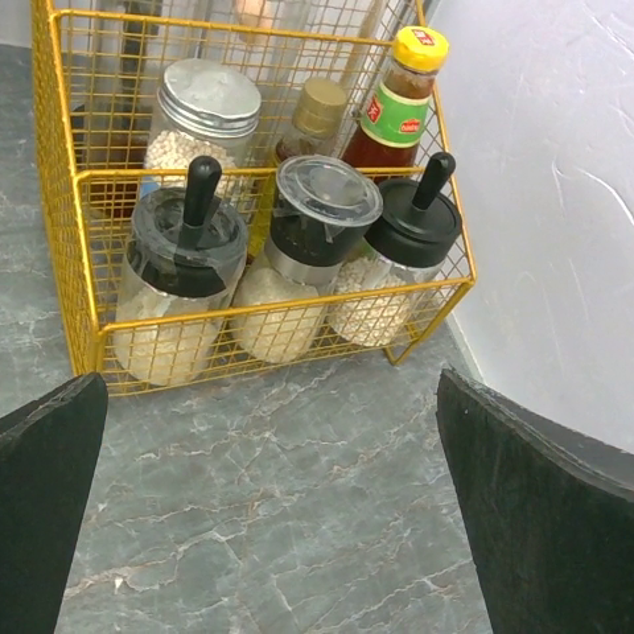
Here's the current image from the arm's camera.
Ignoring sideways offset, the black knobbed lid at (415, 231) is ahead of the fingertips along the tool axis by 185 millimeters.
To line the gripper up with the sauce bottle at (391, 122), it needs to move 78 millimeters right.
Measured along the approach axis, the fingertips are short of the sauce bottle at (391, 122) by 252 millimeters.
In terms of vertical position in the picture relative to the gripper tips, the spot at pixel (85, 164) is further up.
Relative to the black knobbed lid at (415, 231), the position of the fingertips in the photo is lower.
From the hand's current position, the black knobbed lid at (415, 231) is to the right.
